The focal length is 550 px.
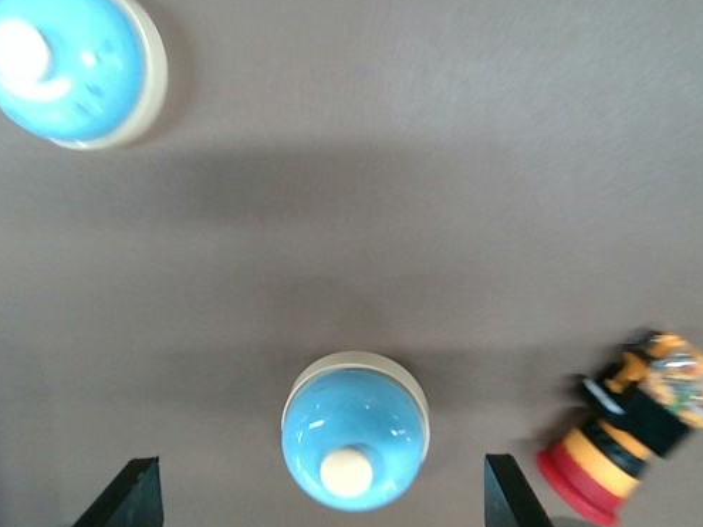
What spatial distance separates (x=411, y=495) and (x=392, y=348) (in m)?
0.072

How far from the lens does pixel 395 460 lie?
20.4 centimetres

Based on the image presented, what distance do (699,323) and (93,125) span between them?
9.80 inches

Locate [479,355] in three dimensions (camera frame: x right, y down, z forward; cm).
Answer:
(5.4, 3.9, 23.3)

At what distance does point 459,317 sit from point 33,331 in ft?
0.637

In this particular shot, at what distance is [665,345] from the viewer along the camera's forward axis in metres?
0.206

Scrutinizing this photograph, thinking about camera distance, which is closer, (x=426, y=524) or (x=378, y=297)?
(x=378, y=297)

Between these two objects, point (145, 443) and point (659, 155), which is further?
point (145, 443)

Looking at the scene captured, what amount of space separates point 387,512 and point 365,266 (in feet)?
0.388

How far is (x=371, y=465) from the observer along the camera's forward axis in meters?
0.202

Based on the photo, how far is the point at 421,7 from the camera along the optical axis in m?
0.205

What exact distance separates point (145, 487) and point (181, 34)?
6.60 inches

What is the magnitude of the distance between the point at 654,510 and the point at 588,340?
88mm

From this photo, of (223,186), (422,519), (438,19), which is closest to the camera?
(438,19)

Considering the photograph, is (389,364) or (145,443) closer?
(389,364)

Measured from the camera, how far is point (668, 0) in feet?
0.640

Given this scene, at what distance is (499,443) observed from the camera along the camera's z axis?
241mm

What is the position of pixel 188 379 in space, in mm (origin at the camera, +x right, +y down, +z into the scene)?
(-74, 53, 251)

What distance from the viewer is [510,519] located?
121 millimetres

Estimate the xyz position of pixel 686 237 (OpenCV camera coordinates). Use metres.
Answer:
(0.132, -0.010, 0.213)

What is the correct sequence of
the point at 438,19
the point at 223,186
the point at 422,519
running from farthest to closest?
the point at 422,519 > the point at 223,186 > the point at 438,19

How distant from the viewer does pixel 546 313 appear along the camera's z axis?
0.226 metres

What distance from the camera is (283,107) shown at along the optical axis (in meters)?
0.219
